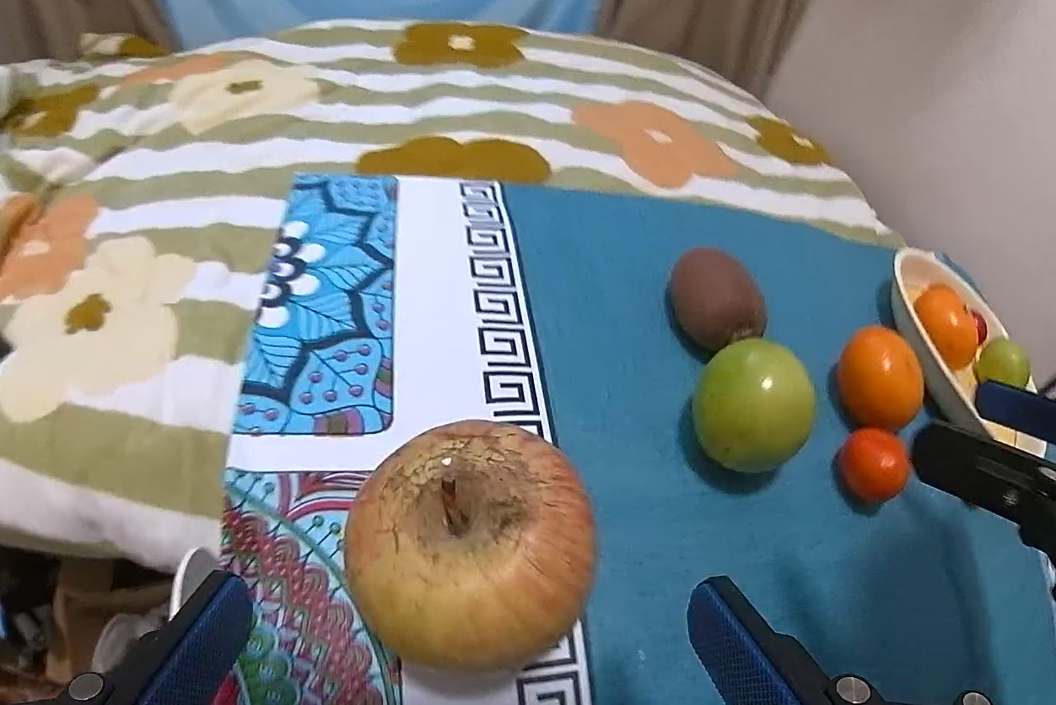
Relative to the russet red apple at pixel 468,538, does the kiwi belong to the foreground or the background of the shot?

the background

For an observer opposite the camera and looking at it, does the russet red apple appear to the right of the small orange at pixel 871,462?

yes

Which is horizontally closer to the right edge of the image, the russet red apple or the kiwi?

the kiwi

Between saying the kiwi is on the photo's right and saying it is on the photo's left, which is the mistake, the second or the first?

the second

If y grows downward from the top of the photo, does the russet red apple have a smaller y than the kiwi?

no

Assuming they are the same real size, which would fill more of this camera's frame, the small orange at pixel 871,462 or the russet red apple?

the russet red apple

